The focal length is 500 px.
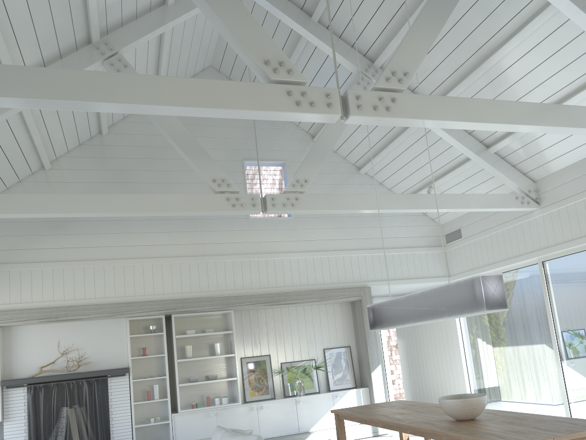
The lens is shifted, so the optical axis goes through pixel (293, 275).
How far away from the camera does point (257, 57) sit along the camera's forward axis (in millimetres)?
3495

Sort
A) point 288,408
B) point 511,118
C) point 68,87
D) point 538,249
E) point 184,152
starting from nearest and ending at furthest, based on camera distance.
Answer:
point 68,87
point 511,118
point 184,152
point 538,249
point 288,408

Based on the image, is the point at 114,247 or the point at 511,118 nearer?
the point at 511,118

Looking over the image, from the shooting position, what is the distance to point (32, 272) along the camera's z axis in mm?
7045

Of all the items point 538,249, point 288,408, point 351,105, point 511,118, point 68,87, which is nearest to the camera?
point 68,87

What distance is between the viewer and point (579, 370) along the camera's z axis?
6.64 metres

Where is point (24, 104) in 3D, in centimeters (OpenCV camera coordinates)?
(-162, -103, 304)

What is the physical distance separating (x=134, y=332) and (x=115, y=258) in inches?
45.7

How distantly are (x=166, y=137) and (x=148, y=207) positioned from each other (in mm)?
883

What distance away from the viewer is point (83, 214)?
5.22 metres

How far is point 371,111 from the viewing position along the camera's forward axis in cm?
370

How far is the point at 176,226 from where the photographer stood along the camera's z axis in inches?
306

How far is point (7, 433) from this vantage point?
21.8 feet

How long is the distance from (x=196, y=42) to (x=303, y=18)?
71.1 inches

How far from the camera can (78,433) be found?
7184 mm

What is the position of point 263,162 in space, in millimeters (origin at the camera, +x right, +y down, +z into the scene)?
(-493, -1889, 8441)

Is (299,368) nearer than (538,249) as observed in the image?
No

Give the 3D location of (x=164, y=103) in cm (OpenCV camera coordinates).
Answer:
(-82, -110, 323)

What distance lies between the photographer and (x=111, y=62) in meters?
5.53

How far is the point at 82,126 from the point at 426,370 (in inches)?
294

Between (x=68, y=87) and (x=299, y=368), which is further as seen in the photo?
(x=299, y=368)

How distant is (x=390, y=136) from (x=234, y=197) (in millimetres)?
3262

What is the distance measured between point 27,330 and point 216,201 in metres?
3.51
